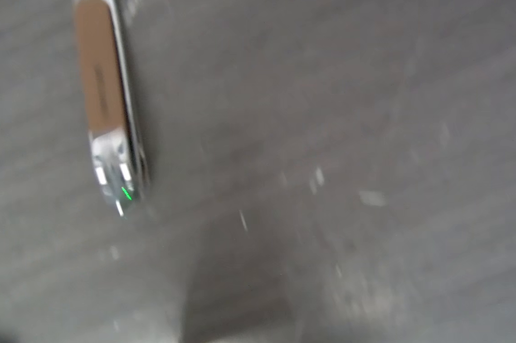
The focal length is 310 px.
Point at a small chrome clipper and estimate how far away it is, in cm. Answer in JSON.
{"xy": [114, 139], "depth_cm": 8.9}
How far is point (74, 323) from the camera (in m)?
0.11
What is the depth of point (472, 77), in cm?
8.8
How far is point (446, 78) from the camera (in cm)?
8.8
